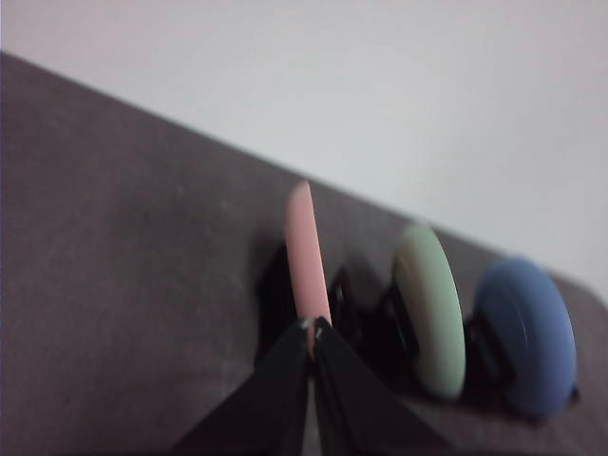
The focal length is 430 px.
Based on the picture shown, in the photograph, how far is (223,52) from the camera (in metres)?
0.69

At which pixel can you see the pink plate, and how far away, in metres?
(304, 252), 0.359 metres

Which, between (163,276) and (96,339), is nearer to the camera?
(96,339)

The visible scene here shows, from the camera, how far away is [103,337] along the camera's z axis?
383 millimetres

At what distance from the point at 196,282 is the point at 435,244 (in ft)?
0.86

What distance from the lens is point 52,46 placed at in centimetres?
66.3

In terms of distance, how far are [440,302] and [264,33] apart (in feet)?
1.64

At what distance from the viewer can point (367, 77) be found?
726mm

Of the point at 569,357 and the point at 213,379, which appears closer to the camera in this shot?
the point at 213,379

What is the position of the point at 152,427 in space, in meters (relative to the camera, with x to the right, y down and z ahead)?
(-0.127, 0.159, 0.347)

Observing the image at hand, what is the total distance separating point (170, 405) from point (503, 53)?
71.2 centimetres

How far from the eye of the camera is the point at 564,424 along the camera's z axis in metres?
0.60

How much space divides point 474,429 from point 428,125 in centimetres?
50.8

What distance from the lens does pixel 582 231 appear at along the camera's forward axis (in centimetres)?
97.2

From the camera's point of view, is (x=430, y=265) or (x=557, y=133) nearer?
(x=430, y=265)

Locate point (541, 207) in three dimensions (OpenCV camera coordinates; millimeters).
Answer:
(491, -45, 924)

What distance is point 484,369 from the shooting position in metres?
0.57

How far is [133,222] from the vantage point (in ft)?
1.66
